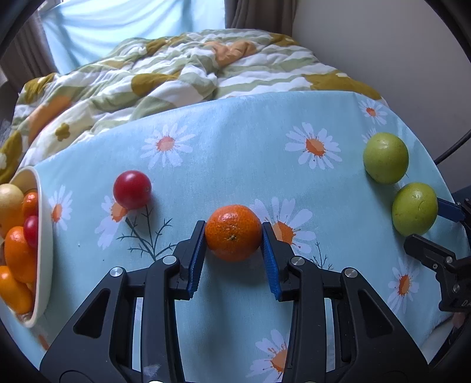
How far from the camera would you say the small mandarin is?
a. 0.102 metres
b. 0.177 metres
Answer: a. 0.102 metres
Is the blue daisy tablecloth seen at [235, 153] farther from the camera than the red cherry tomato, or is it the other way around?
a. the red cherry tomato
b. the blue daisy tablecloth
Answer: b. the blue daisy tablecloth
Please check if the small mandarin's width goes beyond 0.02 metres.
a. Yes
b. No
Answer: a. Yes
